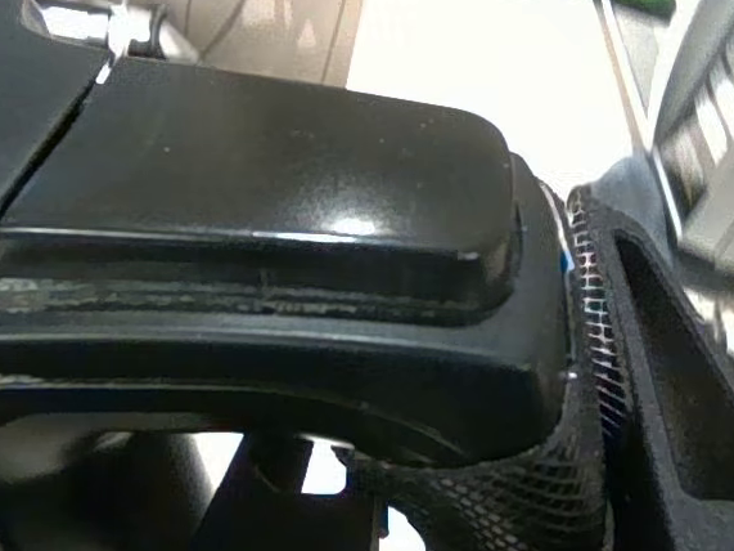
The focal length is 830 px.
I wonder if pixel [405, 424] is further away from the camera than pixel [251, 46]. no
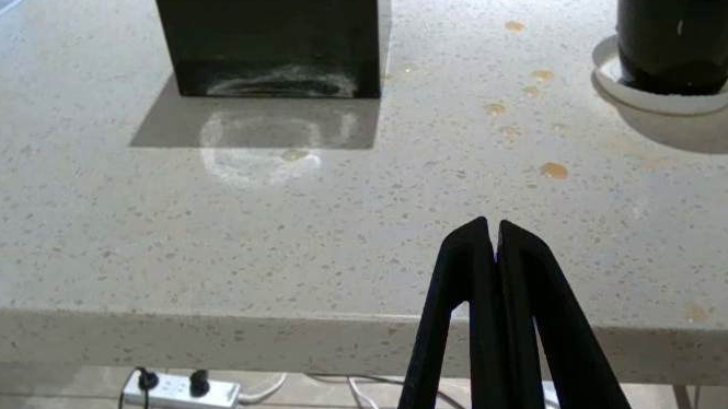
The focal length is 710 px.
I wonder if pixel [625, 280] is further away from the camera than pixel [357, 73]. no
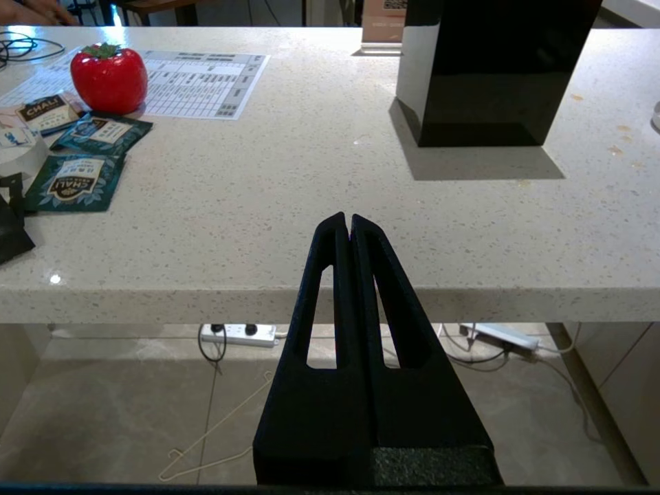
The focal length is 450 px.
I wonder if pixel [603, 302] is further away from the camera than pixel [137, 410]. no
